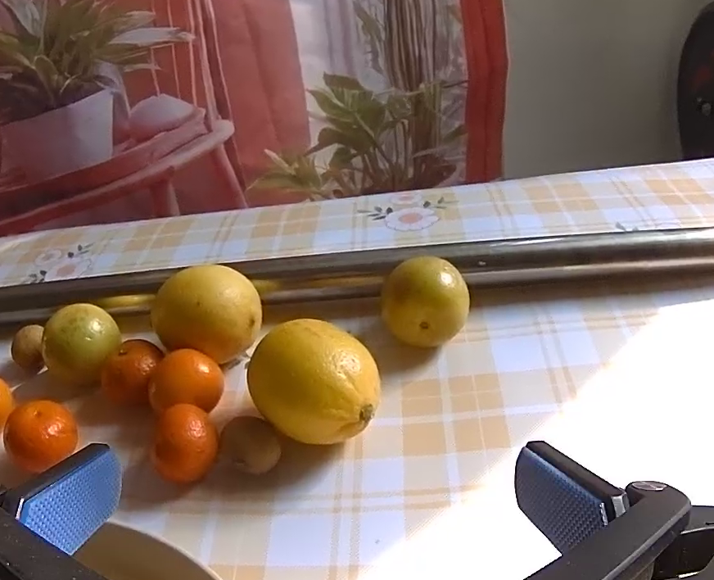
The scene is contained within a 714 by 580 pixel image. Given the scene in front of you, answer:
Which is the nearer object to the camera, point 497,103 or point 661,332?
point 661,332

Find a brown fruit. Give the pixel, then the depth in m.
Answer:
[251,445], 0.262 m

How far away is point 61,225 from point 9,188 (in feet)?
0.277

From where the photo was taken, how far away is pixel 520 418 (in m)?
0.279

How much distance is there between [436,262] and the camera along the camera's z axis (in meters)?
0.315

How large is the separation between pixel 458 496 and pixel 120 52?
2.063 feet

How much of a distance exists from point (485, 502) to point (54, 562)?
0.209 metres

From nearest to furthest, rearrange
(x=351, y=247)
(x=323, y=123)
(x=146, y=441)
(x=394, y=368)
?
(x=146, y=441) < (x=394, y=368) < (x=351, y=247) < (x=323, y=123)

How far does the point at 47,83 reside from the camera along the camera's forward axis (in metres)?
0.611

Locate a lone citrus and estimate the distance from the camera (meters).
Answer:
(425, 301), 0.306 meters

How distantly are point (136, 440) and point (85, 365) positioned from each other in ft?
0.182

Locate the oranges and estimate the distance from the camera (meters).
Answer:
[40,435], 0.264 meters

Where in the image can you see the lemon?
(313, 382)

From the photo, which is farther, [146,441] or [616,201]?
[616,201]

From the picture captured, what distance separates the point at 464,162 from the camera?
1.028 meters

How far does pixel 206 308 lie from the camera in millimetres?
305

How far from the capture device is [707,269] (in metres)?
0.339

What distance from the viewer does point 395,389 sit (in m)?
0.305

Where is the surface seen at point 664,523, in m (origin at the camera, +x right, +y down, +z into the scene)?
(0.046, 0.034, 0.077)

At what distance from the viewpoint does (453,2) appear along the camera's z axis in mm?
862

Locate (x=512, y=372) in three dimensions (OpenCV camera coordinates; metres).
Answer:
(0.080, 0.042, 0.305)
